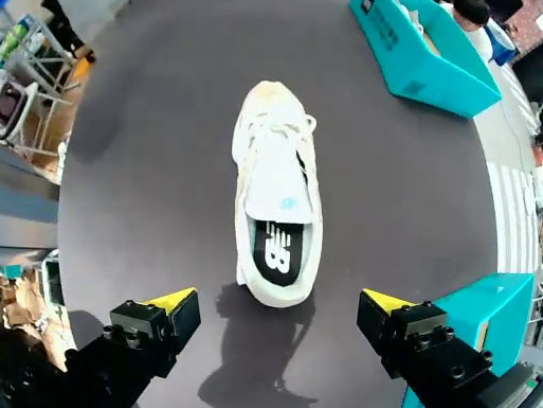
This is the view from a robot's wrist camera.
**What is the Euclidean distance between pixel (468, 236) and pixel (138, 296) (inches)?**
24.7 in

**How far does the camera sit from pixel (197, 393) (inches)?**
9.6 in

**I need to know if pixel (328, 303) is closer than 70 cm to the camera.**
Yes

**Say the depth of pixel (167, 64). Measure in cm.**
33.0 cm

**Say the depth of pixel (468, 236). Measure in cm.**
33.6 cm

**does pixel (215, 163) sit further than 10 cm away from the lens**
Yes

